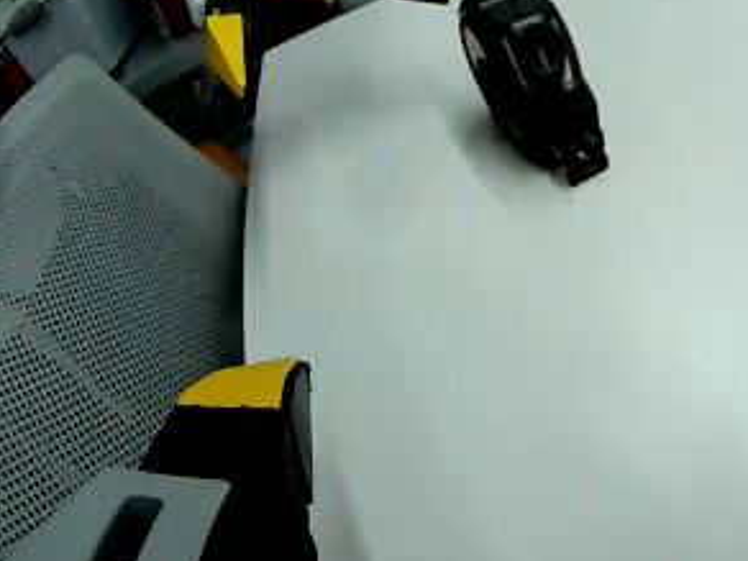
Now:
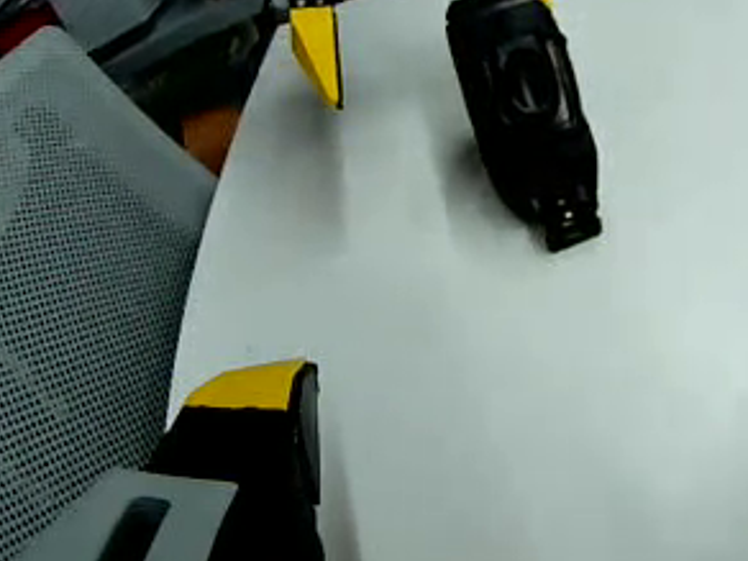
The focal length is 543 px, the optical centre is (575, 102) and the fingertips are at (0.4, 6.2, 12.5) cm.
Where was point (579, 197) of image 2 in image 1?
[588, 141]
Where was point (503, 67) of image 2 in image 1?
[521, 39]
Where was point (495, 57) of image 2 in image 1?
[513, 33]
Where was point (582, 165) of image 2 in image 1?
[587, 116]
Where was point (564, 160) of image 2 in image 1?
[572, 114]
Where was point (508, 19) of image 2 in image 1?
[517, 4]
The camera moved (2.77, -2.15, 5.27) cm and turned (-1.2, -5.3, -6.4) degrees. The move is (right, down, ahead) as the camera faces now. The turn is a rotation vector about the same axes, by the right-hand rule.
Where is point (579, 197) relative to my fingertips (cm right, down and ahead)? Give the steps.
In image 1: (588, 141)
Lens distortion: small
With the camera's turn undone = (588, 141) rotated by (1.2, 5.3, 6.4) degrees = (635, 134)
Shift in y = 134 - 197 = -63 px
Pixels from centre = 134 - 102 = 32 px
Depth = (focal length * move down - pixels from centre * move ahead) / shift = (543 * (-2.15) - 32 * 5.27) / (-63) = (-1167.45 - 168.64) / (-63) = -1336.09 / (-63) = 21.2 cm
Right of the camera = (x - centre x) * depth / focal length = (579 - 575) * 21.2 / 543 = 0.2 cm
Down from the camera = (y - centre y) * depth / focal length = (197 - 102) * 21.2 / 543 = 3.7 cm
Offset = (right, down, depth) - fingertips = (0.2, 3.7, 21.2) - (0.4, 6.2, 12.5) = (-0.2, -2.5, 8.7) cm
Between the fingers? no
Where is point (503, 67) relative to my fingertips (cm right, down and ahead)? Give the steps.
In image 1: (521, 39)
Lens distortion: small
With the camera's turn undone = (521, 39) rotated by (1.2, 5.3, 6.4) degrees = (579, 25)
Shift in x = 579 - 503 = 76 px
Pixels from centre = 579 - 575 = 4 px
Depth = (focal length * move right - pixels from centre * move ahead) / shift = (543 * 2.77 - 4 * 5.27) / 76 = (1504.11 - 21.08) / 76 = 1483.03 / 76 = 19.5 cm
Right of the camera = (x - centre x) * depth / focal length = (503 - 575) * 19.5 / 543 = -2.6 cm
Down from the camera = (y - centre y) * depth / focal length = (67 - 102) * 19.5 / 543 = -1.3 cm
Offset = (right, down, depth) - fingertips = (-2.6, -1.3, 19.5) - (0.4, 6.2, 12.5) = (-3.0, -7.5, 7.0) cm
Between the fingers? no
